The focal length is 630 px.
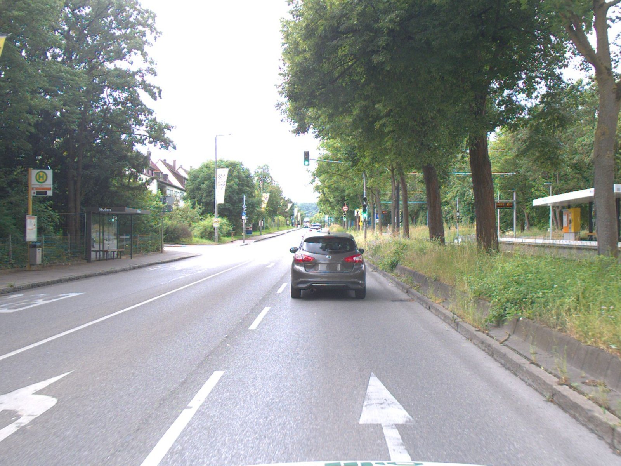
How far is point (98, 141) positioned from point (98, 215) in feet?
12.4

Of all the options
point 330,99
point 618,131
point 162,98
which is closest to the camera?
point 330,99

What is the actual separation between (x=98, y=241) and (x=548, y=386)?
29.9 metres

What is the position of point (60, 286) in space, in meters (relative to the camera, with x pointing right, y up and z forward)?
(-7.53, -1.54, 19.35)

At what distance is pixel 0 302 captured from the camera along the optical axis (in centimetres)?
1500

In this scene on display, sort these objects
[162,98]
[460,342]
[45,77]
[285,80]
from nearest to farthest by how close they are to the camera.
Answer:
[460,342], [285,80], [45,77], [162,98]

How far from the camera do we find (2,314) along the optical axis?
1255cm

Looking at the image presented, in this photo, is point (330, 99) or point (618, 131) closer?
point (330, 99)

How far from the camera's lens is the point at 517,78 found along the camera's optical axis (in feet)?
46.2

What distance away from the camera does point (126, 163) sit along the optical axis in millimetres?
32405

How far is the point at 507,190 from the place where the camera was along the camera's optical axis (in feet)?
199

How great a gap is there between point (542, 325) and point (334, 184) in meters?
50.7

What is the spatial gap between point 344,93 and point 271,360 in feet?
40.8

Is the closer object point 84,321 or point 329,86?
point 84,321

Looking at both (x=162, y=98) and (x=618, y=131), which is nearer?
(x=162, y=98)

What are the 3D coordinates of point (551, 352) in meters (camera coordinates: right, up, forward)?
(2.54, -1.19, 6.49)

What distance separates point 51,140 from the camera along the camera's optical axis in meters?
32.1

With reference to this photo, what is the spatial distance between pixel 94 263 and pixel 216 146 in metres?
38.6

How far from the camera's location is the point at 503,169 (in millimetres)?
59869

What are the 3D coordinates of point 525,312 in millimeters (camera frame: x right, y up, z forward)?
(2999, -1059, 8609)

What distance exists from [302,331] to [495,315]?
2.97m

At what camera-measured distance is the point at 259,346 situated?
8.46m

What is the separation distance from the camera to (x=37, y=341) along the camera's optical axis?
29.2 feet
